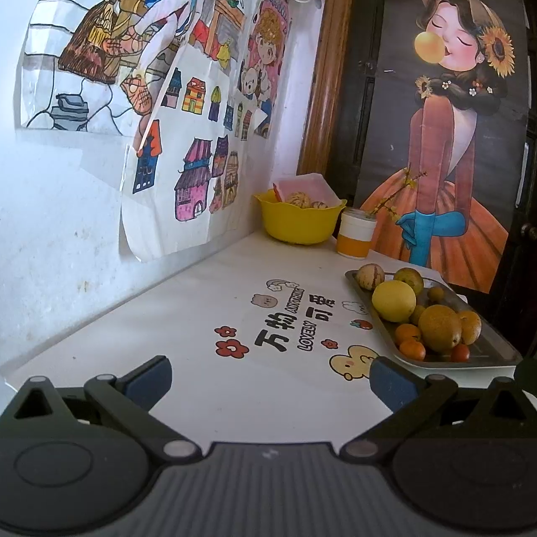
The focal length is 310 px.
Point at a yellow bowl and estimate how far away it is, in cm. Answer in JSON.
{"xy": [287, 222], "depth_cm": 65.5}
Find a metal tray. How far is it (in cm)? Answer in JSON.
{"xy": [489, 351], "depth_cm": 33.4}
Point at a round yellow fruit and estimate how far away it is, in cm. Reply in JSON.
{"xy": [394, 300], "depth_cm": 37.9}
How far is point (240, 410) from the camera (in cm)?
20.9
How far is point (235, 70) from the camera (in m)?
0.417
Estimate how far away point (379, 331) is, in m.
0.342
